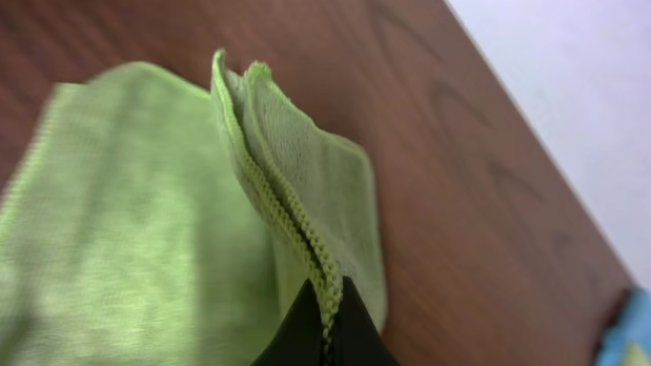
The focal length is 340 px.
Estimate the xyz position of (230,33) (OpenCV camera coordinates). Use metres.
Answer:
(-0.058, -0.091, 0.206)

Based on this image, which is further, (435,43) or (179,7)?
(435,43)

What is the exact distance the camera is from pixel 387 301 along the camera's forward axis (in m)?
0.24

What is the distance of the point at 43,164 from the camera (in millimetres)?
143

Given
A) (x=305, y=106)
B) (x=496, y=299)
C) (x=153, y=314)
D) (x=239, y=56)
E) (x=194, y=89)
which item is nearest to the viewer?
(x=153, y=314)

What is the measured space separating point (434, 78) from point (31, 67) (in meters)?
0.29

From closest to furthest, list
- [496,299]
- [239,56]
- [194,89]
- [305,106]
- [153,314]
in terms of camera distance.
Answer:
[153,314] < [194,89] < [239,56] < [305,106] < [496,299]

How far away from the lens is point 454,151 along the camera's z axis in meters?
0.31

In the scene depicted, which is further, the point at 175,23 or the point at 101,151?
the point at 175,23

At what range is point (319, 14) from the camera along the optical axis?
248mm

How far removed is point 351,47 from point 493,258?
226mm

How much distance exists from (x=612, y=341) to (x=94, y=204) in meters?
0.54

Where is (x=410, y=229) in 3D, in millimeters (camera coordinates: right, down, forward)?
(65, 36, 260)

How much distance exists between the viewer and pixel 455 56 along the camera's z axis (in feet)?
1.11

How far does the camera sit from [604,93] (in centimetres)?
36.5

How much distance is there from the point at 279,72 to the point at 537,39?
300 mm

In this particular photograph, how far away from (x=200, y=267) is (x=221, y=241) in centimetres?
1.6

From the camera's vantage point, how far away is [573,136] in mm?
412

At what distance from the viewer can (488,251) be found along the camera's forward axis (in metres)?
0.31

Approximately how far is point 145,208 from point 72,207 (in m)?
0.03

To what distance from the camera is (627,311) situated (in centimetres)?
44.2

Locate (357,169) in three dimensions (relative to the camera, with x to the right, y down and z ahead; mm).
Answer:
(22, -9, 237)

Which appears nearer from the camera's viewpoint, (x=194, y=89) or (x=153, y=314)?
(x=153, y=314)
